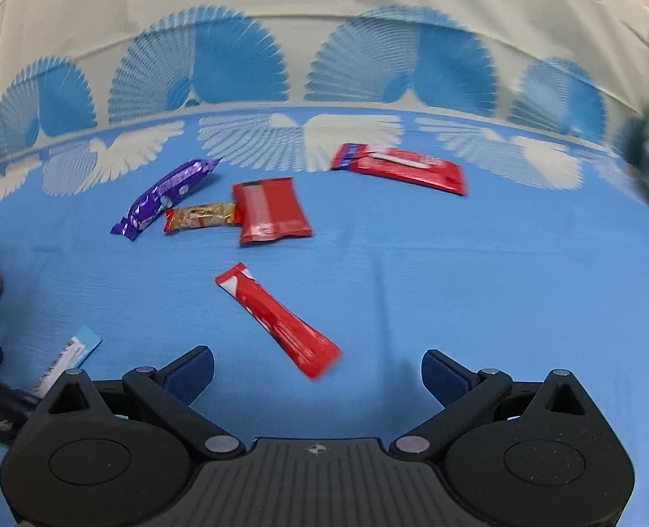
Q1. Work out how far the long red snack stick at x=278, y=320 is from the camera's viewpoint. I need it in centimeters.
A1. 18.8

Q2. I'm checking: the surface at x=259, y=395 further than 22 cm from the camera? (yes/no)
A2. No

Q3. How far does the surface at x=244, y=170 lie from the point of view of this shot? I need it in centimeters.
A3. 31.8

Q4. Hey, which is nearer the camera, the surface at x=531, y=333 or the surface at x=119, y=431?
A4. surface at x=119, y=431

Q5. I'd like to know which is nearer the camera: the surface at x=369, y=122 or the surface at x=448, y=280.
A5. surface at x=448, y=280

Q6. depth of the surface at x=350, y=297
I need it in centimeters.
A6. 20.3

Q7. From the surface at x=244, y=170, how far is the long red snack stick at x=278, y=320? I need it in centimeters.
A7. 19.2

